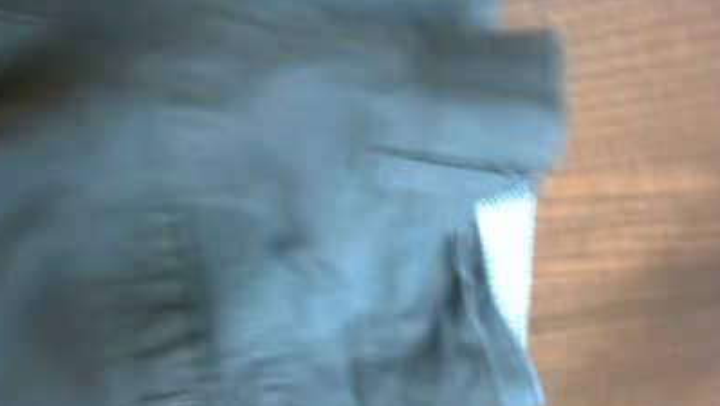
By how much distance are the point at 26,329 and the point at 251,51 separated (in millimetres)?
146

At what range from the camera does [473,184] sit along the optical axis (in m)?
0.270

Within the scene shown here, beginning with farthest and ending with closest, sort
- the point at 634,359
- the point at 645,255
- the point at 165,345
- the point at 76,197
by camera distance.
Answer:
the point at 634,359 > the point at 645,255 > the point at 165,345 > the point at 76,197

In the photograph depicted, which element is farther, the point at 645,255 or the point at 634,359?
the point at 634,359

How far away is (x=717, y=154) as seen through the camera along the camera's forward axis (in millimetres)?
305

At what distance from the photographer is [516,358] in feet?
1.017

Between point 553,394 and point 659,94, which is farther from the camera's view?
point 553,394

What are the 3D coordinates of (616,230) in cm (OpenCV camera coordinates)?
(13.0, 1.4, 30.2)

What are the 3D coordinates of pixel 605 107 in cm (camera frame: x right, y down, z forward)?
(11.3, -4.4, 27.6)

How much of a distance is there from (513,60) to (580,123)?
0.048 meters

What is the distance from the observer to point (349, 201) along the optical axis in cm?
25.3

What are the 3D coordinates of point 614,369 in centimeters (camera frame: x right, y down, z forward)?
(14.6, 9.6, 33.6)

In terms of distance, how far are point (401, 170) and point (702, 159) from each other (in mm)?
164

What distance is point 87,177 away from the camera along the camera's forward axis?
221 mm

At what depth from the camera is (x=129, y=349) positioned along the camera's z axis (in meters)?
0.248

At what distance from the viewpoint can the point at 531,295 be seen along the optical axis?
300mm

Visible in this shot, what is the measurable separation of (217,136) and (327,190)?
2.00 inches

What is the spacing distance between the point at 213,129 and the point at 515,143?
0.434 feet

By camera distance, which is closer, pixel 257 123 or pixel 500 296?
pixel 257 123

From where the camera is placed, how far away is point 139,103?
0.708 ft

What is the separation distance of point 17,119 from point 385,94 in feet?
0.452

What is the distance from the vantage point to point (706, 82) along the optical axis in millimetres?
288

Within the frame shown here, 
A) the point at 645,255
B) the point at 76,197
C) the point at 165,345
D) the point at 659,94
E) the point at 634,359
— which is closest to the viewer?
the point at 76,197
